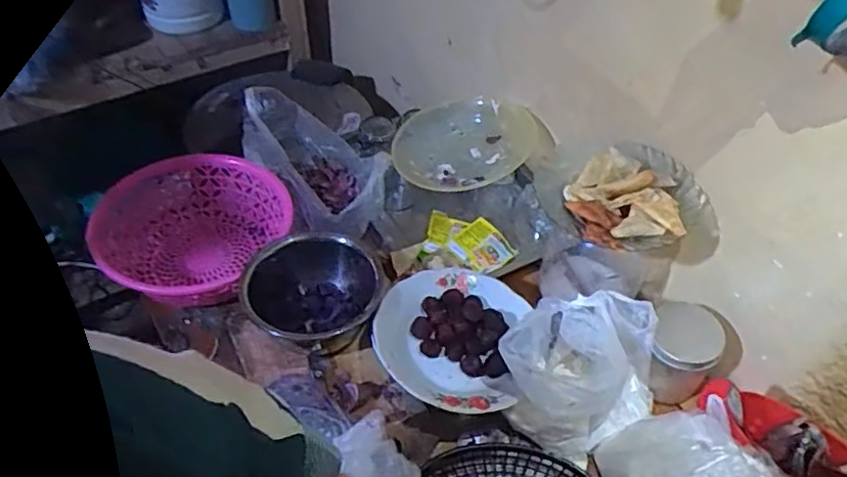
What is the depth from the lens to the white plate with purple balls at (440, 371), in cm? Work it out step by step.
Edge pixels: (377, 309), (532, 308)
True size across the line of sight ≈ 19.4 cm
Size in the image = √((532 − 377)² + (309 − 308)²) = 155 px
Focal length ≈ 620 px
Depth = focal length × true size ÷ size in the image = 620 × 19.4 ÷ 155 = 77.6 cm
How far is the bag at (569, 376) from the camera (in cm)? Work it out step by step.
Edge pixels: (577, 295), (577, 463)
True size across the line of sight ≈ 20.0 cm
Size in the image = 463 − 295 = 168 px
Depth = focal length × true size ÷ size in the image = 620 × 20.0 ÷ 168 = 73.8 cm
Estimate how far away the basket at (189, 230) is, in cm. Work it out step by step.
Edge pixels: (85, 231), (291, 230)
True size across the line of sight ≈ 30.3 cm
Size in the image = √((291 − 85)² + (231 − 230)²) = 206 px
Depth = focal length × true size ÷ size in the image = 620 × 30.3 ÷ 206 = 91.2 cm
